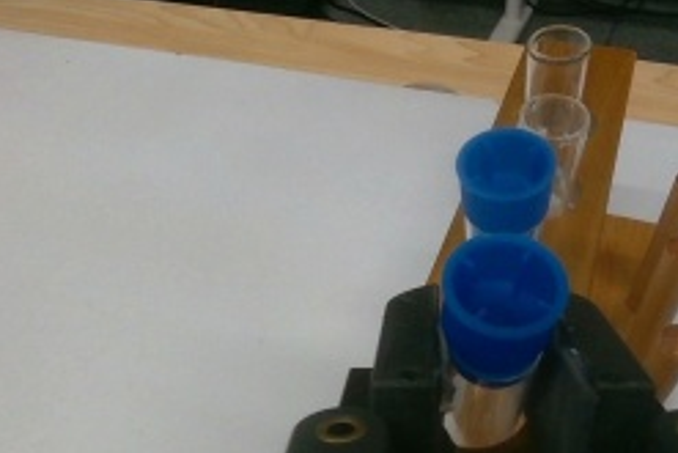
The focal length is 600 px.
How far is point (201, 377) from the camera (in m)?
0.22
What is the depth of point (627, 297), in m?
0.21
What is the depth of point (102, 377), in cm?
21.9
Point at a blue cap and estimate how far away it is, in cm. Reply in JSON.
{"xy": [506, 163], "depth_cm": 8.4}
